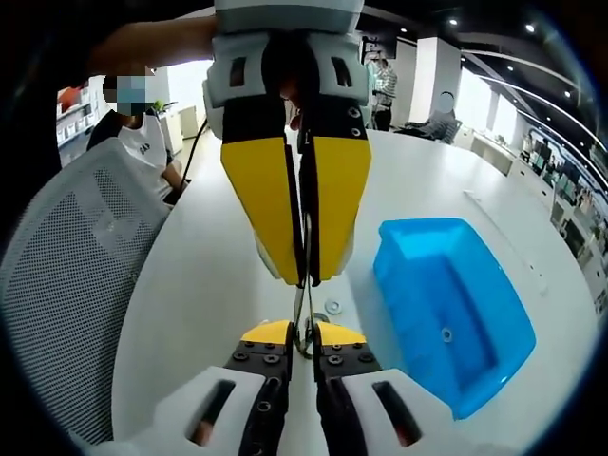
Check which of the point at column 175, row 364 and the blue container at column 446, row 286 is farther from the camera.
The blue container at column 446, row 286.
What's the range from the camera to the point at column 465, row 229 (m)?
0.172 m.
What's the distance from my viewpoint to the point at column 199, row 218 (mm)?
243 mm.
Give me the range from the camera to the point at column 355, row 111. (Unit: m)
0.067 m.
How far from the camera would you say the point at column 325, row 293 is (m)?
0.171 m.
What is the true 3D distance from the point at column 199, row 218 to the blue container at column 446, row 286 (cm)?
31.0 cm.
